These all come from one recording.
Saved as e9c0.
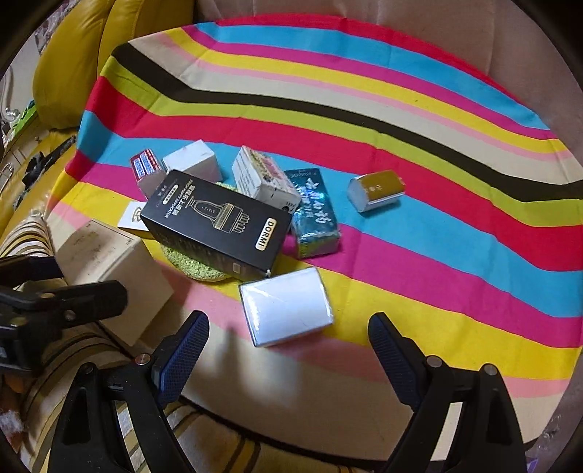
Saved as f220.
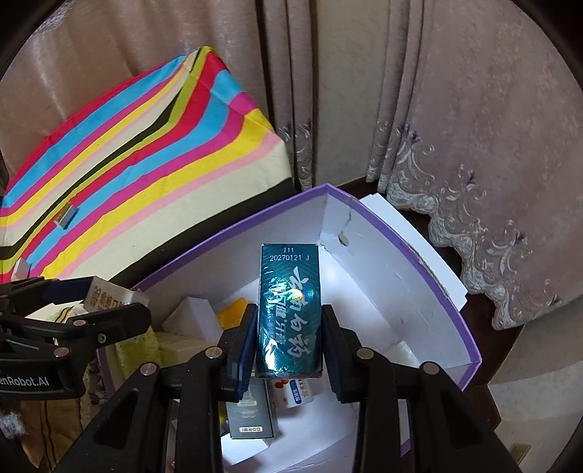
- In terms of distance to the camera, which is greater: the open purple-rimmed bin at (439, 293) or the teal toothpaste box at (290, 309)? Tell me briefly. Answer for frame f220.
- Looks like the open purple-rimmed bin.
